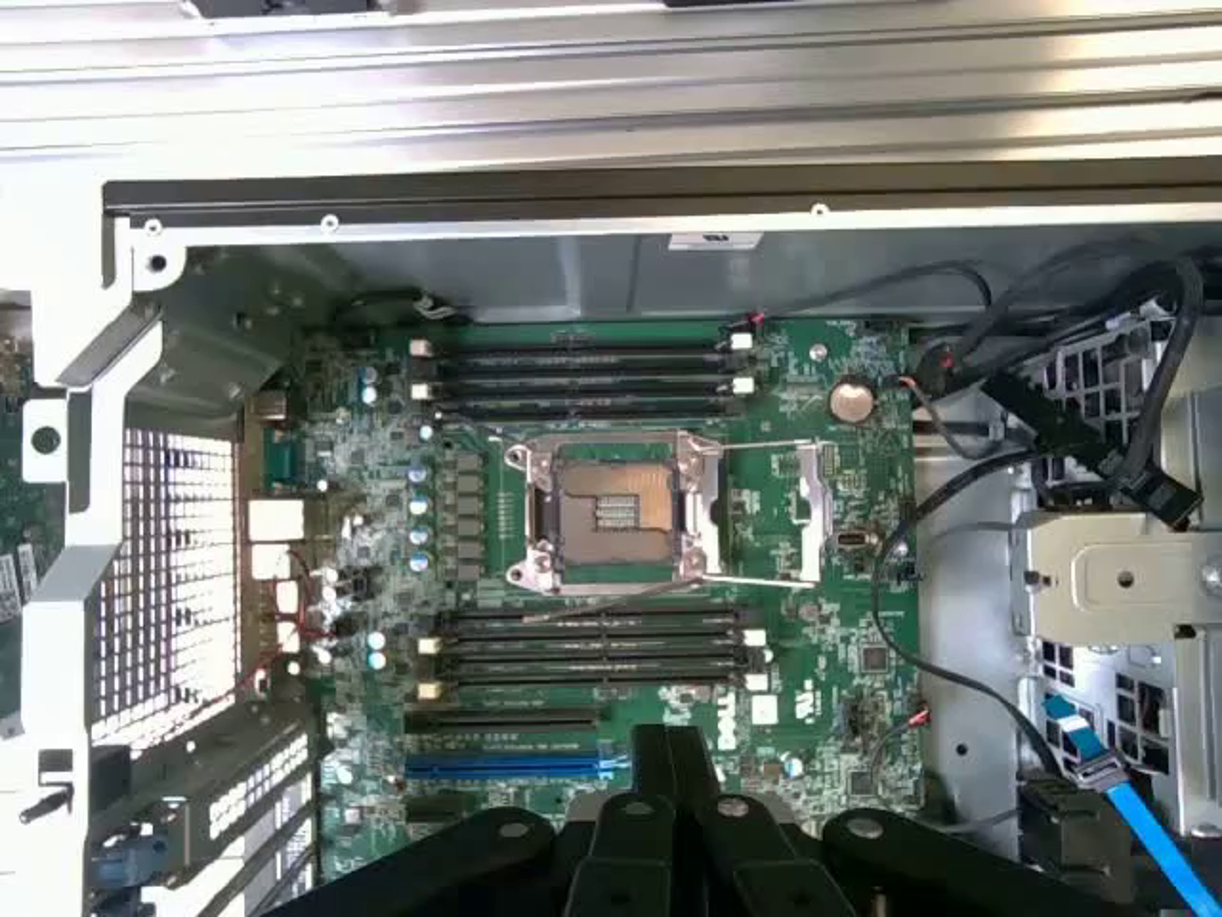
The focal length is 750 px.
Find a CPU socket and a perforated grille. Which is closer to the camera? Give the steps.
CPU socket: at (621, 520), depth: about 35.6 cm
Perforated grille: at (167, 616), depth: about 27.1 cm
Compare the depths: 27.1 < 35.6
Answer: perforated grille
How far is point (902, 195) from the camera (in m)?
0.210
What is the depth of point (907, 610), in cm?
35.6
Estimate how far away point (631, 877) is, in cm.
8.6
